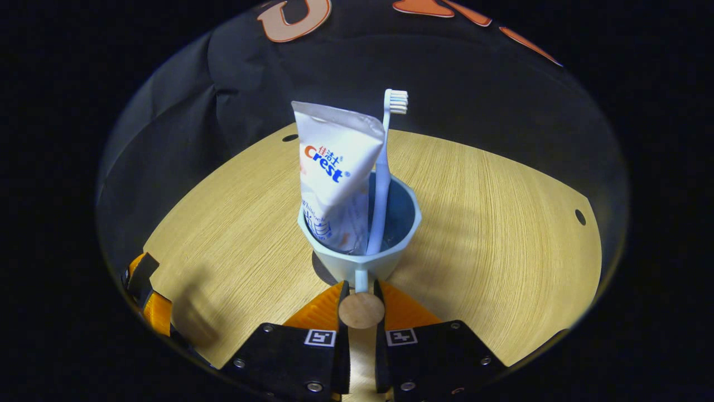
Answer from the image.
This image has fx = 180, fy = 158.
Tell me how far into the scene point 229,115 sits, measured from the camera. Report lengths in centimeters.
52.6
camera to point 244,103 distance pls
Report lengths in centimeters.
49.8
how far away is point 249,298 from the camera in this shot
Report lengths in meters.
0.188
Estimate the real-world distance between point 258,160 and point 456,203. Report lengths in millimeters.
552
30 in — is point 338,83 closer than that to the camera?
Yes.
